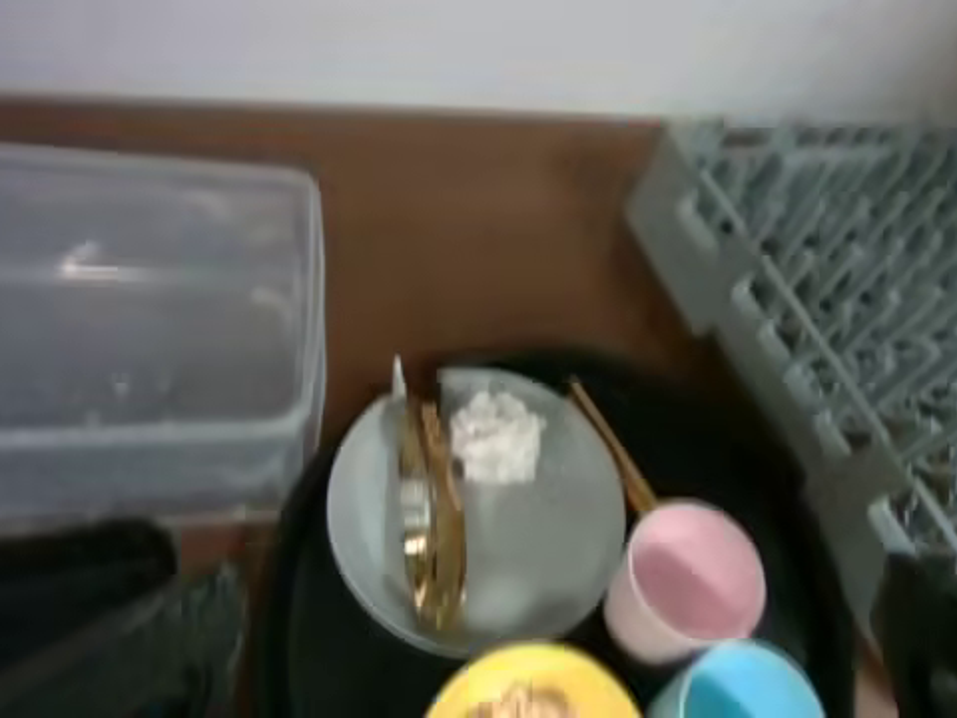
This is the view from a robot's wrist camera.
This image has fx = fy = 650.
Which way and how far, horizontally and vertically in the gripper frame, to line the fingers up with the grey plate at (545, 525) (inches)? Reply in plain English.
The alignment correction needed for the grey plate at (545, 525) in the gripper's frame is 0.5 inches left and 8.4 inches down.

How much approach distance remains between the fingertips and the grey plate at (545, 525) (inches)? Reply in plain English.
For the fingertips to be even with the grey plate, the arm must advance 10.4 inches.

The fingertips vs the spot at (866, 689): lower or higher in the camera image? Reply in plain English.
In the camera image, the fingertips appear higher than the spot at (866, 689).

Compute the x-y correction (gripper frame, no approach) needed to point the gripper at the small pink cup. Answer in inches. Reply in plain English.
In the plane normal to the approach direction, the tool must move to align with the small pink cup by 2.9 inches right and 9.1 inches down.

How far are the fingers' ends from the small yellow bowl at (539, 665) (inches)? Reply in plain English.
Distance from the claw tips to the small yellow bowl is estimated at 11.0 inches.

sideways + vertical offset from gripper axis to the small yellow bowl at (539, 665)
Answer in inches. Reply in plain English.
Aligning the claw with the small yellow bowl at (539, 665) in the gripper's frame takes 0.5 inches left and 8.8 inches down.

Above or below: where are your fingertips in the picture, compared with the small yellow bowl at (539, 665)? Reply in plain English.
The fingertips appear above the small yellow bowl at (539, 665) in the picture.

